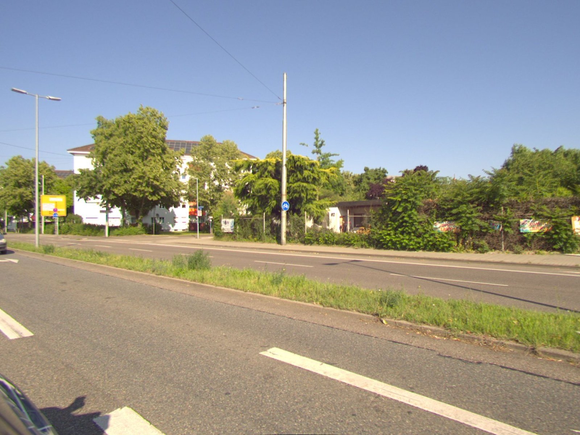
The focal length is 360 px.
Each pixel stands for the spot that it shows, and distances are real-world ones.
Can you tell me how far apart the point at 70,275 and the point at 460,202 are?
619 inches

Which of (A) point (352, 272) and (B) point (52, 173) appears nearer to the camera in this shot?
(A) point (352, 272)

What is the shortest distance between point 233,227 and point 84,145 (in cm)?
5248

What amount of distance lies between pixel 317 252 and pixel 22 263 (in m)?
12.8

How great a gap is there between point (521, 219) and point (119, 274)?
52.8 ft

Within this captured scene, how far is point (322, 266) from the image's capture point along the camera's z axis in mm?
11999

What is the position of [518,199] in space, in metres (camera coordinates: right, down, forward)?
(10.33, -0.79, 15.98)

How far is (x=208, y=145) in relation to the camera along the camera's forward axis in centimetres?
5456

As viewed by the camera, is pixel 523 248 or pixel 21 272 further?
pixel 523 248

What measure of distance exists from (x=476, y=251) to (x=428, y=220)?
2.58m

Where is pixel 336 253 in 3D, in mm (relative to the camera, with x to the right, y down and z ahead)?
(2391, 1787, 18539)

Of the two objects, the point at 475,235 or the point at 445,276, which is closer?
the point at 445,276

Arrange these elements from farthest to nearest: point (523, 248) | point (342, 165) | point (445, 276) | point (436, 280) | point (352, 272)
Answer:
point (342, 165) > point (523, 248) > point (352, 272) > point (445, 276) > point (436, 280)

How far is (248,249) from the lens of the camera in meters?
22.1

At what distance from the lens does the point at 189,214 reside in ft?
222

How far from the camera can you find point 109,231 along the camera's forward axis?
1796 inches

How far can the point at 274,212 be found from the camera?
29498 mm

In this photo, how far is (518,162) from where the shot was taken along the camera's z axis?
3614 cm

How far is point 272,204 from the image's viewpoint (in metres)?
24.8

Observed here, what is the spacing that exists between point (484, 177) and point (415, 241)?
14.8ft

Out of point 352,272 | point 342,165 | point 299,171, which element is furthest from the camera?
point 342,165

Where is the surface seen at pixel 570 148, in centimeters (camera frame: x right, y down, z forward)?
(3234, -775, 4055)

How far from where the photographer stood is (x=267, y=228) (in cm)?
2610
